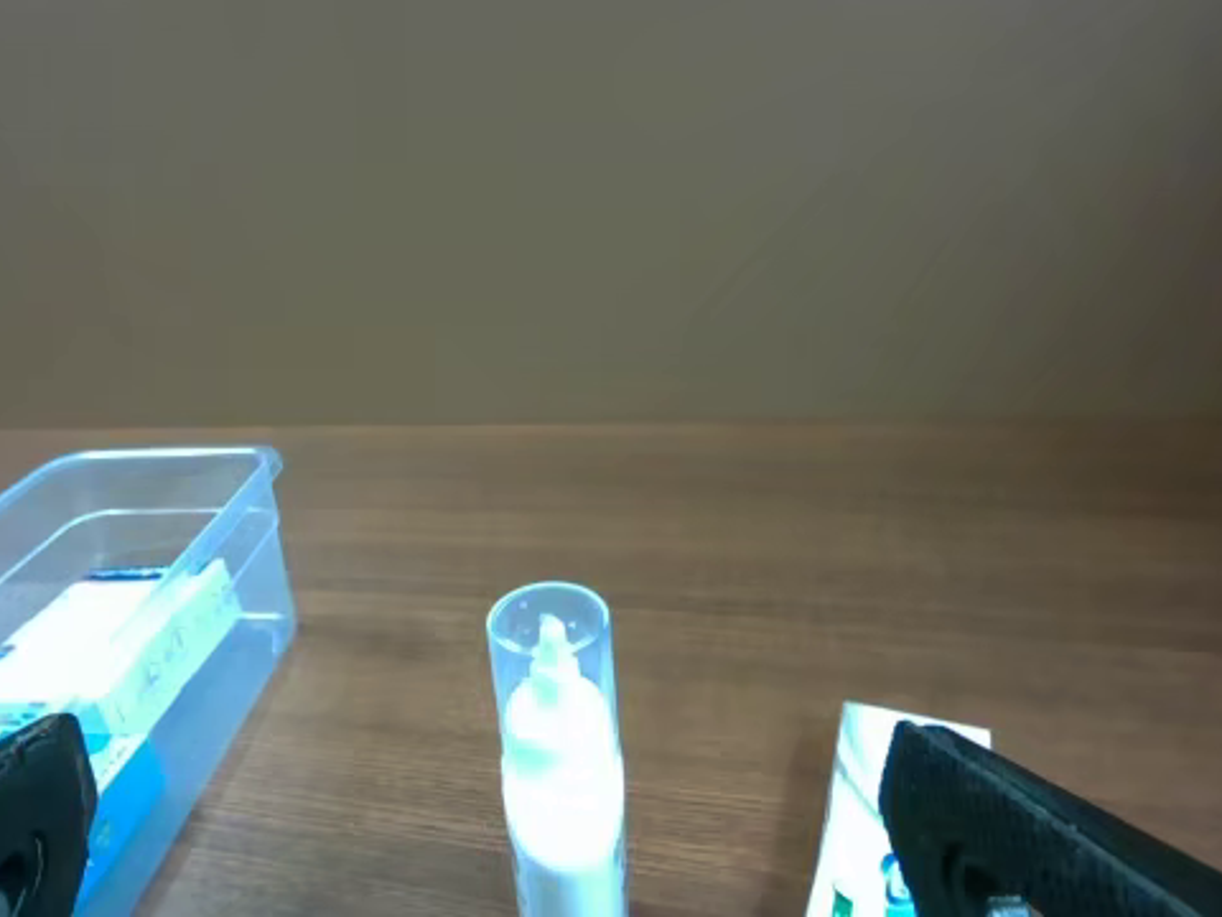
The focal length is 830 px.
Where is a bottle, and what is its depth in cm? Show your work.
Position in the image: (548, 620)
Edges: (501, 757), (618, 746)
Apparent size = sqrt((618 - 501)^2 + (757 - 746)^2) = 118 px
True size ≈ 2.9 cm
Distance = focal length * true size / apparent size = 830 * 2.9 / 118 = 20.4 cm
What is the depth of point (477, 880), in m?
0.285
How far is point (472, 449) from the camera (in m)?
0.608
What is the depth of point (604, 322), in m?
0.584
